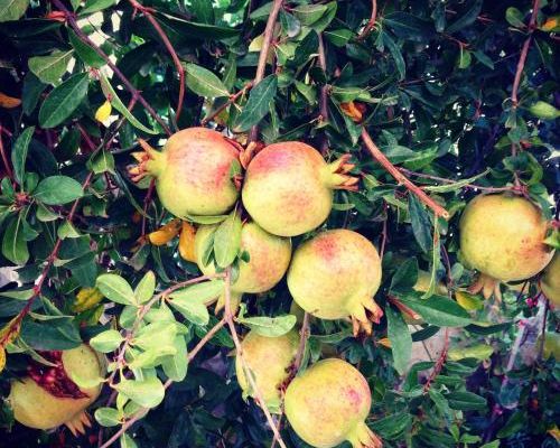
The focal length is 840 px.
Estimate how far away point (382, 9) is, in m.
0.821
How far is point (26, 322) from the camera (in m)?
0.722
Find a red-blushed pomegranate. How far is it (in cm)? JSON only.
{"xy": [292, 187], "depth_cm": 67.6}
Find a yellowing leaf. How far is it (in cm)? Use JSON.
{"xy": [187, 242], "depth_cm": 77.2}
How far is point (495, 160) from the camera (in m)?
0.918
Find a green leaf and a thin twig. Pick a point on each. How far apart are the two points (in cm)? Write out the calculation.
Green leaf: pixel (438, 310), depth: about 74.9 cm
Thin twig: pixel (401, 176), depth: about 69.0 cm
Gap across the image: about 12.4 cm
Depth gap = 74.9 - 69.0 = 5.9 cm
Distance = sqrt(gap across the image^2 + depth gap^2) = sqrt(12.4^2 + 5.9^2) = 13.7 cm
